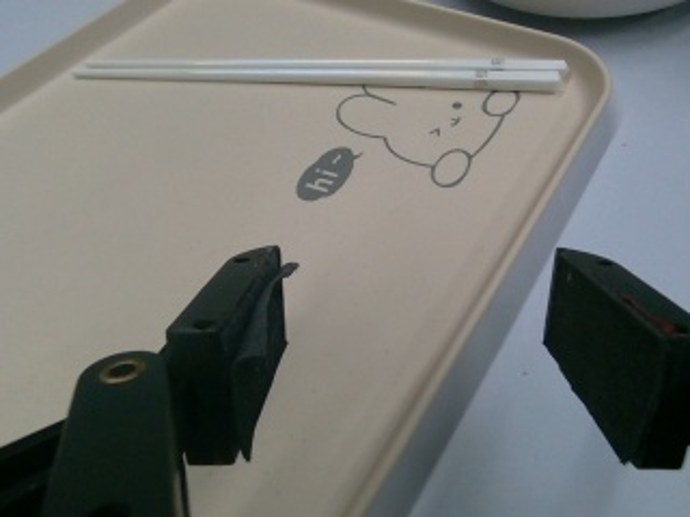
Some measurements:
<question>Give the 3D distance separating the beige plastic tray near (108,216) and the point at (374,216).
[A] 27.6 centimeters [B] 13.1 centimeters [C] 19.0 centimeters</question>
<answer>[B] 13.1 centimeters</answer>
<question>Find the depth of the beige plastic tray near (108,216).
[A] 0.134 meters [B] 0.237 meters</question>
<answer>[B] 0.237 meters</answer>
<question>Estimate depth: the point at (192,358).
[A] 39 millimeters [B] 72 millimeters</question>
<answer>[B] 72 millimeters</answer>
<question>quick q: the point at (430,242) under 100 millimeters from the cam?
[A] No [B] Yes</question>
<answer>[A] No</answer>
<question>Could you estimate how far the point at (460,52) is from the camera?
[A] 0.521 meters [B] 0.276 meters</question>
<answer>[B] 0.276 meters</answer>
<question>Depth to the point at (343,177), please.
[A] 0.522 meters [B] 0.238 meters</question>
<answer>[B] 0.238 meters</answer>
